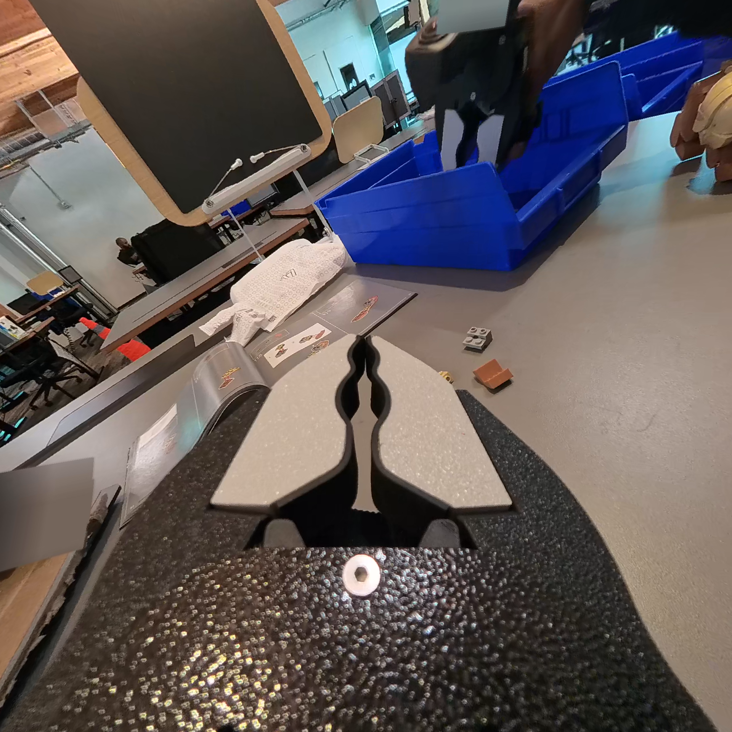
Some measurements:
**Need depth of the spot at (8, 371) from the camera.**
Estimated at 376.2 cm.

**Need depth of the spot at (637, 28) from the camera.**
Estimated at 26.9 cm.

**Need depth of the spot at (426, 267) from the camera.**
Estimated at 37.6 cm.

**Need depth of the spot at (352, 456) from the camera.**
Estimated at 7.6 cm.

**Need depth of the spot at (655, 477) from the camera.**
Estimated at 13.6 cm.

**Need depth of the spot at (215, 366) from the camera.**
Estimated at 32.6 cm.

